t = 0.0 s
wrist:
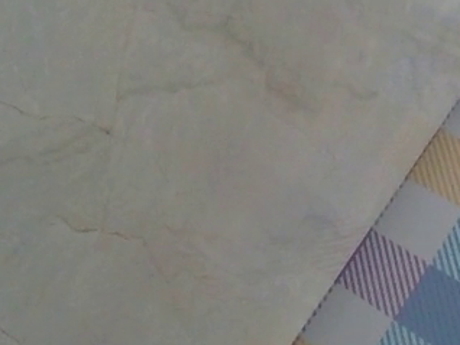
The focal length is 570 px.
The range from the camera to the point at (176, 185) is 33 centimeters.
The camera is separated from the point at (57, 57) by 22 centimeters.
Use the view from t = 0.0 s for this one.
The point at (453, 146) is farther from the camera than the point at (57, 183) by 52 centimeters.
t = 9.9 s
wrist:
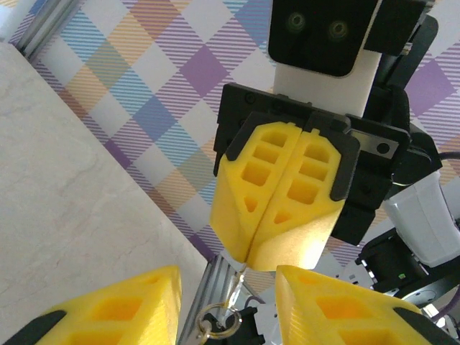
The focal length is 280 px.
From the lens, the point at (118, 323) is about 6 centimeters away.
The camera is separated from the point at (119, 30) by 68 centimeters.
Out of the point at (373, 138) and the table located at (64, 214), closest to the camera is the point at (373, 138).
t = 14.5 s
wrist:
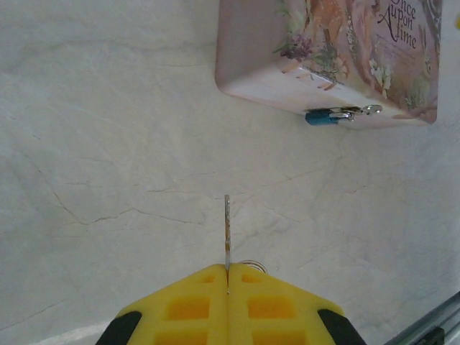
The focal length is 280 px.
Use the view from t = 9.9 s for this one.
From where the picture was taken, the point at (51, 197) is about 48 centimeters away.
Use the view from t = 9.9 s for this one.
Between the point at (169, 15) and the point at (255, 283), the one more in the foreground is the point at (169, 15).
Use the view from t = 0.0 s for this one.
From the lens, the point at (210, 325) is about 46 centimeters away.
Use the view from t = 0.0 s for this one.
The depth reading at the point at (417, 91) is 58 centimeters.
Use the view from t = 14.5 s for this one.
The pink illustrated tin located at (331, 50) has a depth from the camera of 20 centimeters.
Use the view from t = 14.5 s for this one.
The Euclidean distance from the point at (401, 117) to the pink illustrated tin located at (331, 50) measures 13 centimeters.
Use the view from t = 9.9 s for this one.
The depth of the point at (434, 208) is 30 centimeters.
